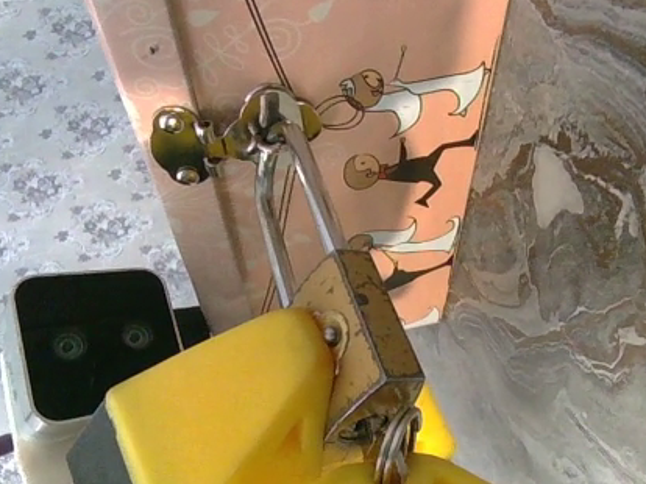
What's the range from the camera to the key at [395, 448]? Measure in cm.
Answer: The camera is 8.7 cm from the key at [395, 448].
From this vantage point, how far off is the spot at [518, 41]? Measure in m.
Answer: That's 0.132 m.
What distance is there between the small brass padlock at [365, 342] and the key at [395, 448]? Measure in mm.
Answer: 16 mm or so.
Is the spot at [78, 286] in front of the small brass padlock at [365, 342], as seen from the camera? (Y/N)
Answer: N
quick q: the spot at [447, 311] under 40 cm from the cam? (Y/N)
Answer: Y
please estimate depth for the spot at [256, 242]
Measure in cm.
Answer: Close to 16.5 cm.
